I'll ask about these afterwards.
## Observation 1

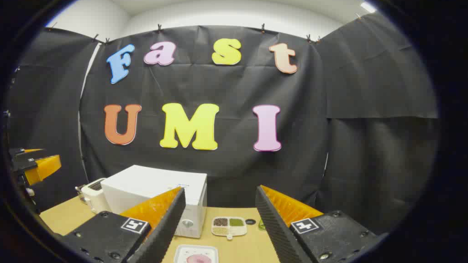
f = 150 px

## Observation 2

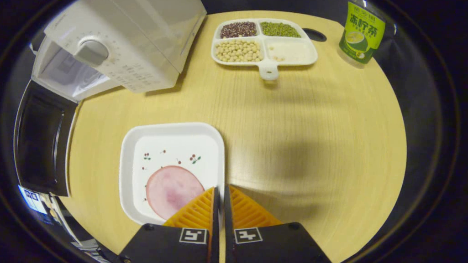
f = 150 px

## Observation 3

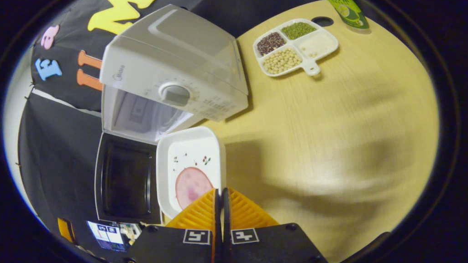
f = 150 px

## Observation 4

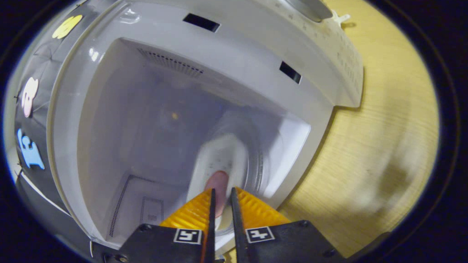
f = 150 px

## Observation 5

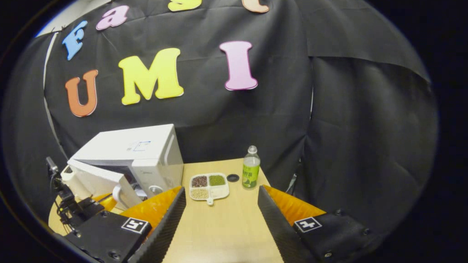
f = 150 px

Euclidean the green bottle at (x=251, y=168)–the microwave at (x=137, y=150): 393 mm
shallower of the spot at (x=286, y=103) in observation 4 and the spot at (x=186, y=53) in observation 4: the spot at (x=186, y=53) in observation 4
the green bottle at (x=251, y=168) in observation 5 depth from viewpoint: 495 mm
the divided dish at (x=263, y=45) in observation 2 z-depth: 192 mm
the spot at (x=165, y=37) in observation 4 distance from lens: 64 mm
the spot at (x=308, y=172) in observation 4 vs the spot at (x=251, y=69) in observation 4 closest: the spot at (x=251, y=69) in observation 4
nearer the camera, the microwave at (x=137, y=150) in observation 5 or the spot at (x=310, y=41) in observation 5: the microwave at (x=137, y=150) in observation 5
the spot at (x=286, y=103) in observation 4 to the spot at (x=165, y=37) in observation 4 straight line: 105 mm
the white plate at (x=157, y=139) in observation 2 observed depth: 180 mm
